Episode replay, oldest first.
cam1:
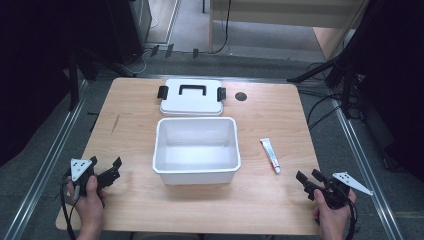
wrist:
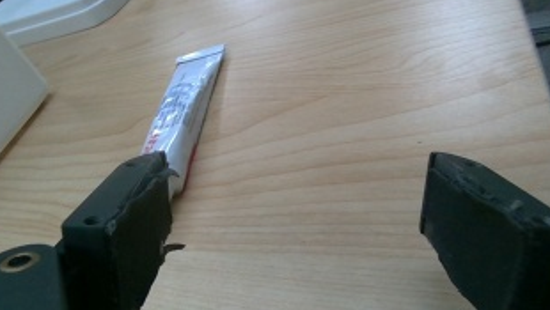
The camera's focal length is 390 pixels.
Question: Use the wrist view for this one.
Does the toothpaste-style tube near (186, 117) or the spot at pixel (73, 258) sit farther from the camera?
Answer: toothpaste-style tube near (186, 117)

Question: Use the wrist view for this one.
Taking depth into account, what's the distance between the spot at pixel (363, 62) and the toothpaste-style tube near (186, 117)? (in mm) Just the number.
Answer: 91

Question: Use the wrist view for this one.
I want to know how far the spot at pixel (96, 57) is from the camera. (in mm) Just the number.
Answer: 320

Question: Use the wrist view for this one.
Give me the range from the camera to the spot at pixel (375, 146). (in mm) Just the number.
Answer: 155

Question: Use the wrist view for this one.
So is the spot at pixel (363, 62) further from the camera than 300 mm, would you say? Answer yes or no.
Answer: No

